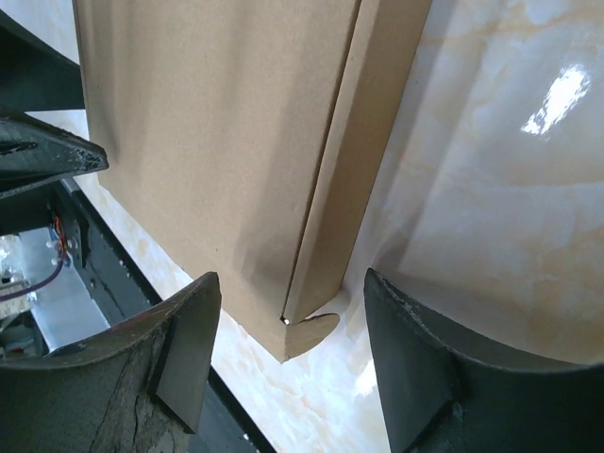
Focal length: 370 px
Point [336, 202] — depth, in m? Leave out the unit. 0.12
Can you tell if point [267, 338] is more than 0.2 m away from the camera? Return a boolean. False
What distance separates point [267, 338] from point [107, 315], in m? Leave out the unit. 0.35
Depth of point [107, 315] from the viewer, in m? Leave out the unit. 0.43
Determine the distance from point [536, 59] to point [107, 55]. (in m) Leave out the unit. 0.20
